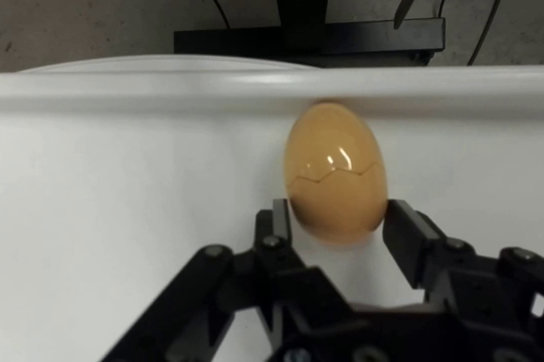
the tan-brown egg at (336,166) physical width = 4.5 centimeters
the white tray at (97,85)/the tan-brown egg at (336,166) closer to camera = The tan-brown egg
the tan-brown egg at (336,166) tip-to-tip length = 6.7 centimeters
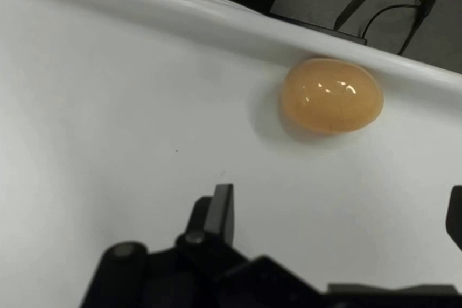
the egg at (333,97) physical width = 6.6 centimeters
